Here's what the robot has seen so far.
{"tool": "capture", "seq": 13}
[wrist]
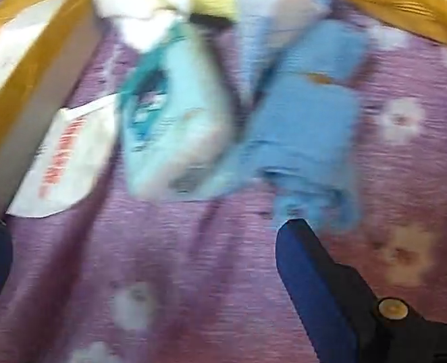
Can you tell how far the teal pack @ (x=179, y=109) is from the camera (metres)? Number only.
0.166
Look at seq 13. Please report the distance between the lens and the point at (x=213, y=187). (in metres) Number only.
0.167
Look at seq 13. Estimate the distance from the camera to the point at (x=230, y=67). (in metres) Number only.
0.200
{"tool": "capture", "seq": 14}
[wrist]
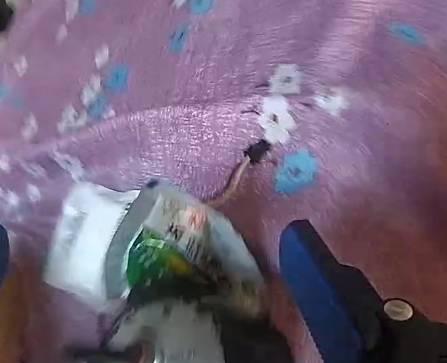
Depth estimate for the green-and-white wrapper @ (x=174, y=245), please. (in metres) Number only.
0.160
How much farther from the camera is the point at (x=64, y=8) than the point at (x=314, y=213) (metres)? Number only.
0.252
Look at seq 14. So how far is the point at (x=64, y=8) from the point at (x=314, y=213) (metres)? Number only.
0.406
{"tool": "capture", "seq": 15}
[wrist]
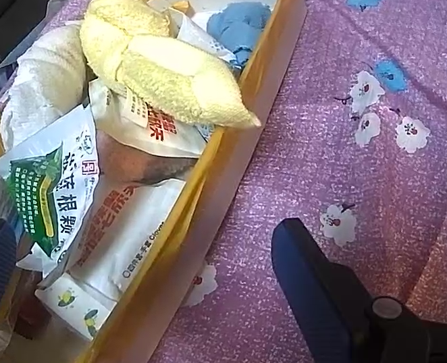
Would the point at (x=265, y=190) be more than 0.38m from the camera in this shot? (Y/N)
N.
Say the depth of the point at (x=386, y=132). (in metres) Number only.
0.203
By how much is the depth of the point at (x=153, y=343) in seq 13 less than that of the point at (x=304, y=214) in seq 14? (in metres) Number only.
0.039
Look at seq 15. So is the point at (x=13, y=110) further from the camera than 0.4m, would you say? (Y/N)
N.
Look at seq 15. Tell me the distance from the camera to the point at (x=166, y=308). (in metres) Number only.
0.178
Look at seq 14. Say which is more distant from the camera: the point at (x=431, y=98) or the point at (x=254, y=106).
point at (x=254, y=106)
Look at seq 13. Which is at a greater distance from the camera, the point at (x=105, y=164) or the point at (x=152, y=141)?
point at (x=105, y=164)
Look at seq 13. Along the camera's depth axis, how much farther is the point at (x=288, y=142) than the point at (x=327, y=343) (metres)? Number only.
0.049
